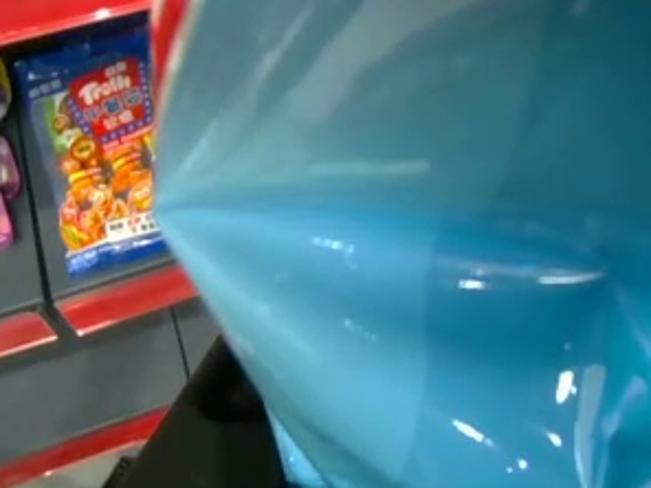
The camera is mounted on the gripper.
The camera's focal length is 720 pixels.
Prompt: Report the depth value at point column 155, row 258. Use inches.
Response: 28 inches

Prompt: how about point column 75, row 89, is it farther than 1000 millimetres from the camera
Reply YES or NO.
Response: NO

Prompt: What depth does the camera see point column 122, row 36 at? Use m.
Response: 0.78 metres

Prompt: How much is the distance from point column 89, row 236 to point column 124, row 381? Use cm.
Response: 42 centimetres

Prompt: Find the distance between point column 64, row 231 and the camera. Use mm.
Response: 726 millimetres

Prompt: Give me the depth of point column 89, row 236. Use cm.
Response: 72 centimetres

